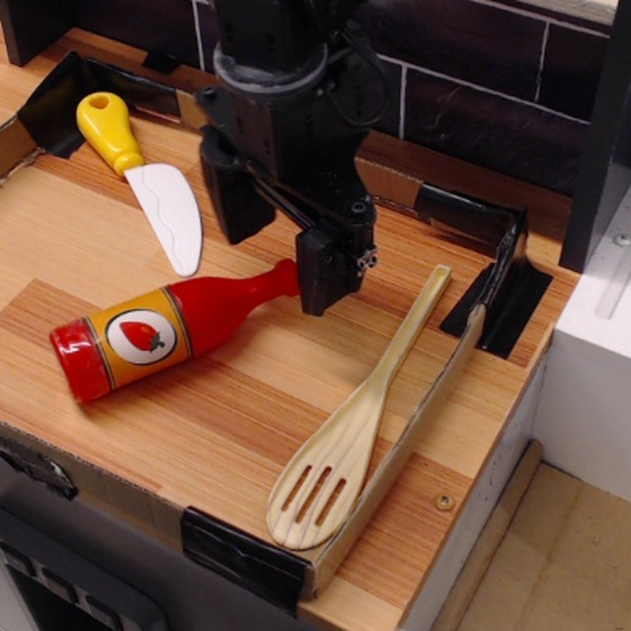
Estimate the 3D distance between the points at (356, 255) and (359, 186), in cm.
2.6
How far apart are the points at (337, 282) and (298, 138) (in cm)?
7.1
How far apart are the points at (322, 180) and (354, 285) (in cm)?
6.2
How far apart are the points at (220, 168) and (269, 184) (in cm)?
2.4
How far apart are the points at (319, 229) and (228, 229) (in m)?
0.071
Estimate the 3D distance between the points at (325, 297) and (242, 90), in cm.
9.6
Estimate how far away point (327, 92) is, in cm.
35.1
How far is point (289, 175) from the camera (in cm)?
36.4
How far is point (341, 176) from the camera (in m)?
0.364
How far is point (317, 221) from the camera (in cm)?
37.4
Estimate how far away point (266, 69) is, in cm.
33.1
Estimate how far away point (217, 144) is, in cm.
39.9
